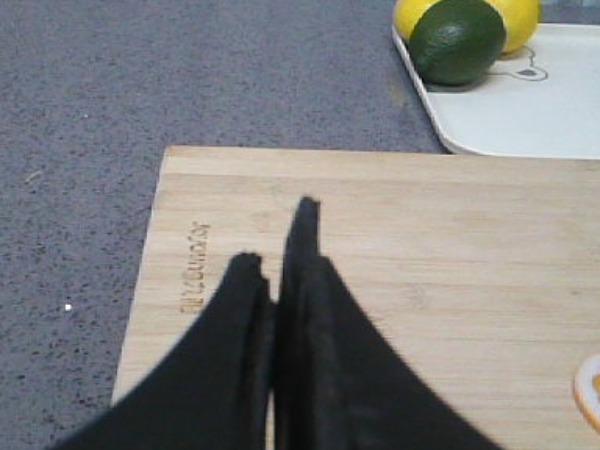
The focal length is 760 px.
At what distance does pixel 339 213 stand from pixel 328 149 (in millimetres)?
105

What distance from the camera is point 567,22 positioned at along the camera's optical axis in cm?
77.6

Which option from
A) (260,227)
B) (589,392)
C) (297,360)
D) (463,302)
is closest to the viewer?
(297,360)

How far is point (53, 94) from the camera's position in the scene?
1.828ft

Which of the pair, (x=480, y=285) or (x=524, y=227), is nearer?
(x=480, y=285)

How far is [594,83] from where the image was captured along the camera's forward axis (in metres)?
0.638

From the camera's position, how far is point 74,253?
399mm

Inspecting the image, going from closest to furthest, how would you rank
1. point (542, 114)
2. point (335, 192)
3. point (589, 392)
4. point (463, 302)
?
1. point (589, 392)
2. point (463, 302)
3. point (335, 192)
4. point (542, 114)

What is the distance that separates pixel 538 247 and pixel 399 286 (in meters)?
0.087

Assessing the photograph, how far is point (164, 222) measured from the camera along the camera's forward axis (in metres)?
0.397

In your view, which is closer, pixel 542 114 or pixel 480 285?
pixel 480 285

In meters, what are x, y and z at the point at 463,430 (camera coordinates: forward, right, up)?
(0.076, 0.016, -0.019)

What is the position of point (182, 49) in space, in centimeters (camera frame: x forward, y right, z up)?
(64.7, -10.2, 15.1)

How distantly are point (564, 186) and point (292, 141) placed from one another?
0.176 metres

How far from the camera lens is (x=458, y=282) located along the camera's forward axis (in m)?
0.374

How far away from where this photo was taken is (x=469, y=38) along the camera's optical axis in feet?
1.870

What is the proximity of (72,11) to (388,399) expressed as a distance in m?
0.698

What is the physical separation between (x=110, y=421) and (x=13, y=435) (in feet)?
0.835

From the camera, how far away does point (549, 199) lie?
44.5 centimetres

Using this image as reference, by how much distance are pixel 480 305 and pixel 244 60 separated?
1.153ft

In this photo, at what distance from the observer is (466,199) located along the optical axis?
0.439 meters

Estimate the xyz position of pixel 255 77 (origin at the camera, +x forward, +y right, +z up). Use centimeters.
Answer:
(60.7, -3.6, 11.8)

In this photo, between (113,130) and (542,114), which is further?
(542,114)
